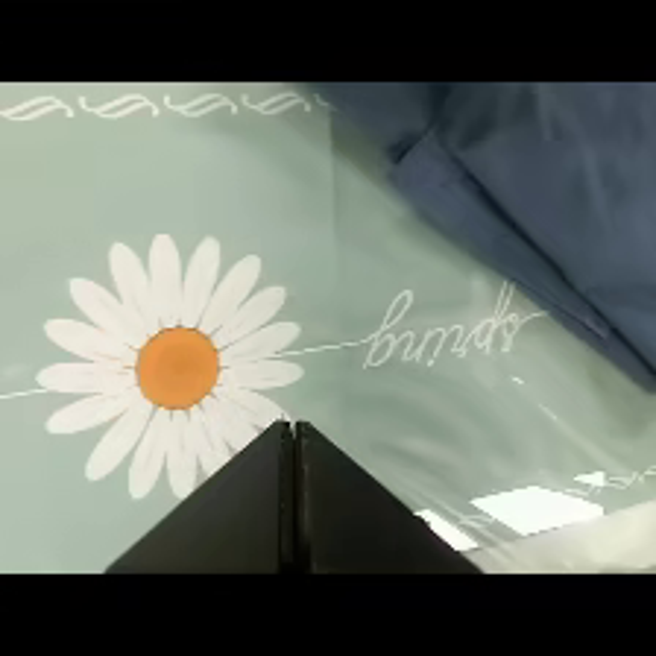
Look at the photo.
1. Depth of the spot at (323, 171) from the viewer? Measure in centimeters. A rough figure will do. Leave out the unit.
33
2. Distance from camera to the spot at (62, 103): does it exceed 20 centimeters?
yes
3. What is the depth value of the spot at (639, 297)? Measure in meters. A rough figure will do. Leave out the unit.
0.38
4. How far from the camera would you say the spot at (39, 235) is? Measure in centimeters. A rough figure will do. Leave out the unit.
29
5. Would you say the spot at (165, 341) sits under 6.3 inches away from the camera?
no
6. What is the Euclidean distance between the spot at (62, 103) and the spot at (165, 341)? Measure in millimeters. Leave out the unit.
107
